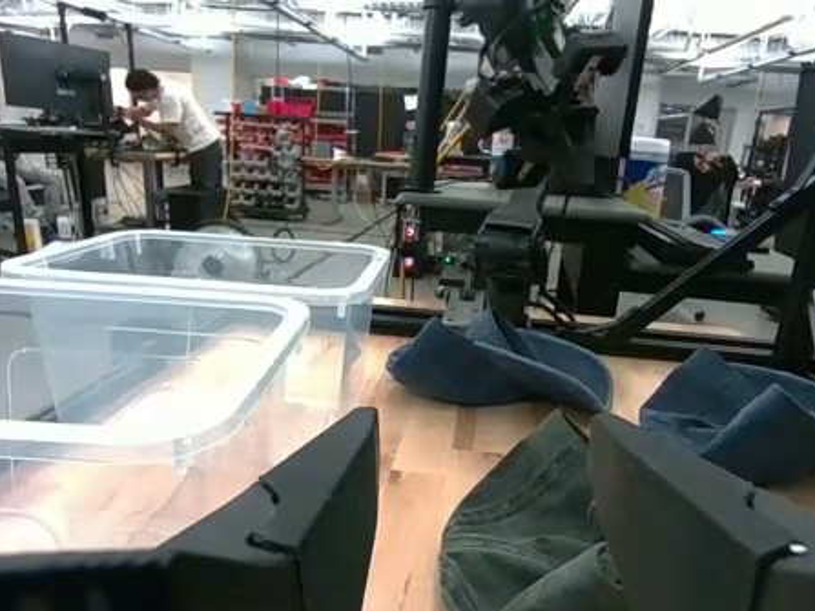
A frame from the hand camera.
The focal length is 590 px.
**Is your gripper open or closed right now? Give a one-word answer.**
Open

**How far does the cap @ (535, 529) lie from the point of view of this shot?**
Maybe 362 mm.

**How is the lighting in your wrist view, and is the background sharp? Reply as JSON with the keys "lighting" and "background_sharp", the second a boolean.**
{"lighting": "bright", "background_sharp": false}

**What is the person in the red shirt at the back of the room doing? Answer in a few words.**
The shirt is white; they're leaning over a workbench.

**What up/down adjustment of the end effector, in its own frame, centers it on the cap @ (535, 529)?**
That's 182 mm down, gripper frame.

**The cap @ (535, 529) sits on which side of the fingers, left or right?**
Pretty sure it's right.

